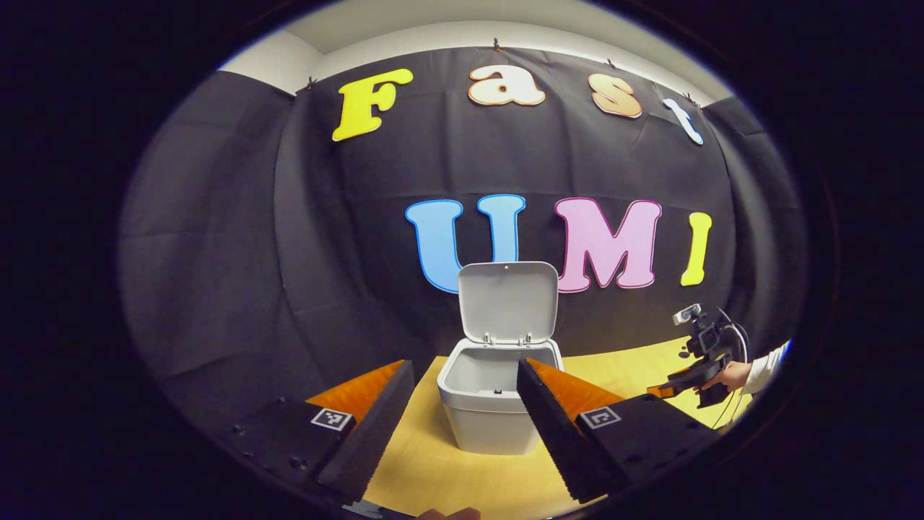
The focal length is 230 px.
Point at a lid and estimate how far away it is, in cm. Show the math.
Pixel: (508, 289)
Endpoints: (460, 304), (556, 302)
Size in pixels = √((556 - 460)² + (304 - 302)²) = 96 px
Actual size ≈ 19.9 cm
Depth = focal length × actual size / size in pixels = 230 × 19.9 / 96 = 47.7 cm
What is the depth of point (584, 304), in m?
0.656
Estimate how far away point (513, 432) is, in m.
0.322
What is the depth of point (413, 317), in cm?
75.6
